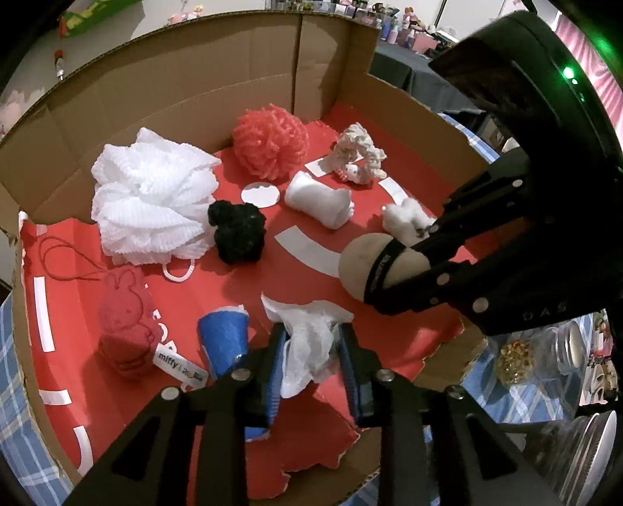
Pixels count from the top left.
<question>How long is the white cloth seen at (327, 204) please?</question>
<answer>5.3 cm.</answer>
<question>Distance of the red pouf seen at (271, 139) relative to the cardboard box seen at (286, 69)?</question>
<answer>9.8 cm.</answer>
